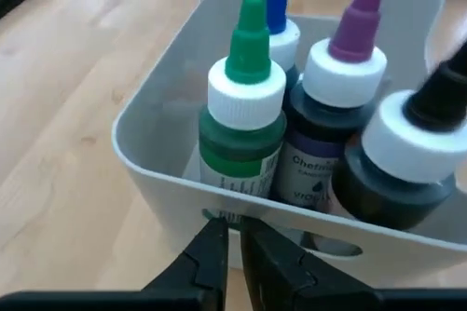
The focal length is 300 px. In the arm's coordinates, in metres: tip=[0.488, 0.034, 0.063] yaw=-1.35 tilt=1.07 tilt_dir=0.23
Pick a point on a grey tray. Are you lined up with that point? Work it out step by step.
Grey tray: at (181, 201)
Spot straight below the gripper: (230, 223)
Gap right in the image: about -0.017 m
Gap up in the image: about 0.005 m
Image right, in the arm's axes = (cos(yaw), sin(yaw)) = (cos(-1.35), sin(-1.35)) = (0.219, -0.976)
Image up, in the arm's axes = (-sin(yaw), cos(yaw)) = (0.976, 0.219)
Move = gap right * image right + gap up * image up = -0.017 * (0.219, -0.976) + 0.005 * (0.976, 0.219) = (0.001, 0.018) m
New position = tip + move = (0.488, 0.034) + (0.001, 0.018) = (0.489, 0.052) m
Distance to move = sqrt(0.001^2 + 0.018^2) = 0.018 m
Lined up (within 0.02 m)? 0.018 < 0.02, so yes
